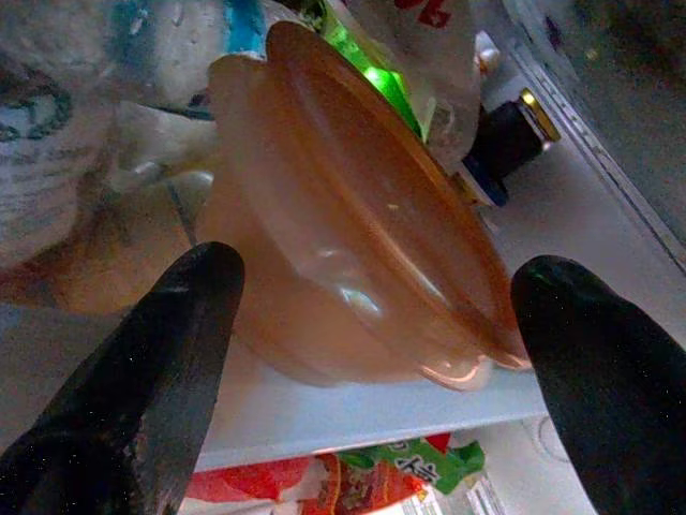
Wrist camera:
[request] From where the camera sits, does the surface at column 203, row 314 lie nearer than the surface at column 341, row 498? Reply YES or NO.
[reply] YES
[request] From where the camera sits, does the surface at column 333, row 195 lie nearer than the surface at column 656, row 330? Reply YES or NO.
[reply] NO
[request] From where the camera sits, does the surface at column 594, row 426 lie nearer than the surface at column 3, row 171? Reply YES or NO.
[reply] YES
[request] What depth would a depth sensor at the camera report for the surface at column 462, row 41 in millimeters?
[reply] about 281 millimeters
